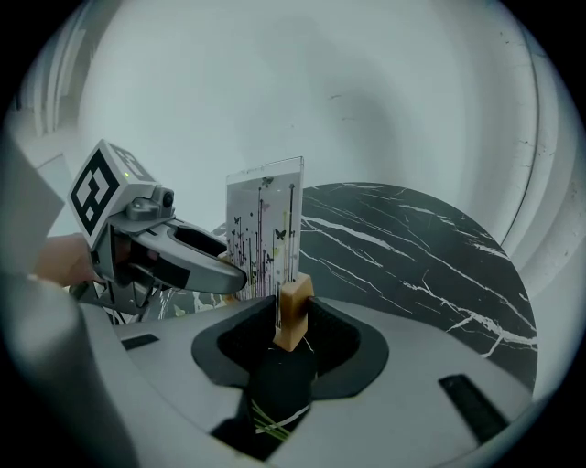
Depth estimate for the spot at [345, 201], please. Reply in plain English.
Roughly 34.8 cm from the viewpoint.
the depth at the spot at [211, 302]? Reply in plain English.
Looks like 21.7 cm.
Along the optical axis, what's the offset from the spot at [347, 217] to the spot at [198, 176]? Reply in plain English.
About 24.6 cm.
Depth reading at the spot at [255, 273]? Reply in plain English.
The spot at [255, 273] sits about 12.0 cm away.
